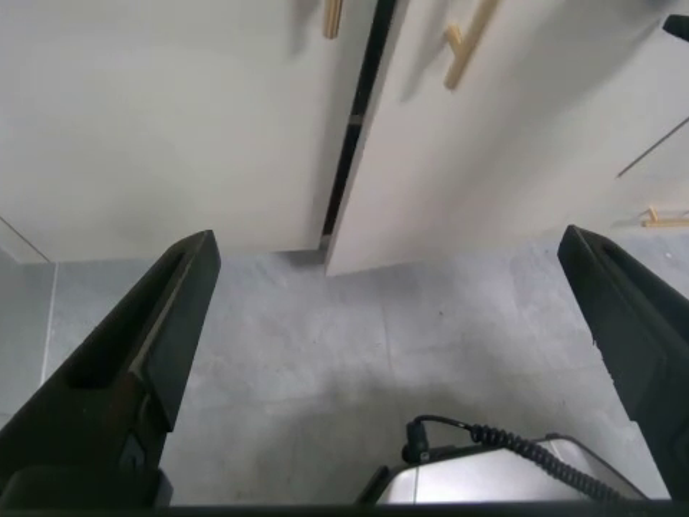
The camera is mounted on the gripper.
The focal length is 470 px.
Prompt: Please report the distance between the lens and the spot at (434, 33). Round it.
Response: about 0.37 meters

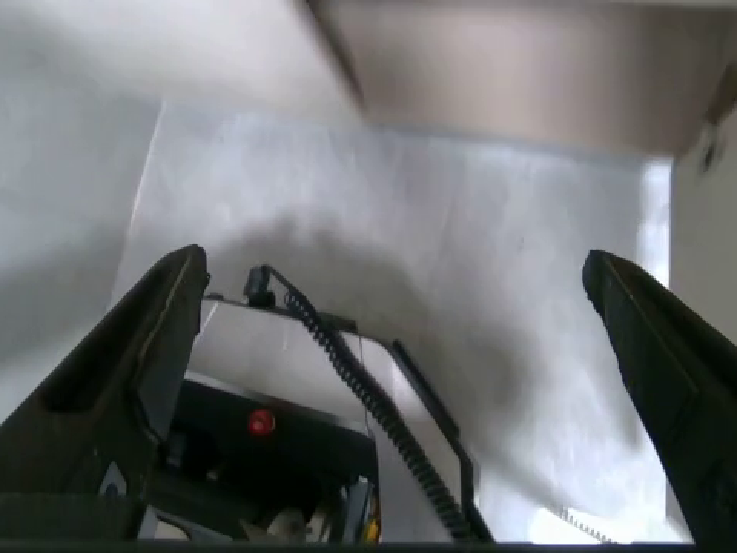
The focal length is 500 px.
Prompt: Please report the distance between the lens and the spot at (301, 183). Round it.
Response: about 0.80 meters

